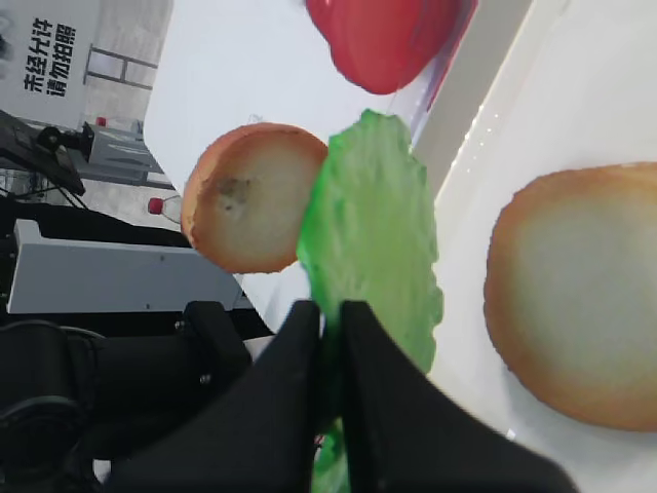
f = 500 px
[request] is point (408, 424) closer than 10 cm to the camera
Write 1 for yes and 0 for no.
[reply] 1
[request] Judging by depth only, is point (318, 336) nearer to the viewer than point (515, 77)? Write 1 for yes and 0 for no.
[reply] 1
[request] Between point (244, 68) and point (586, 15), which is further from where the shot was taken?
[reply] Point (244, 68) sits farther back.
[request] What depth does the camera see point (311, 316) at (cm)?
[reply] Estimated at 10.8 cm.
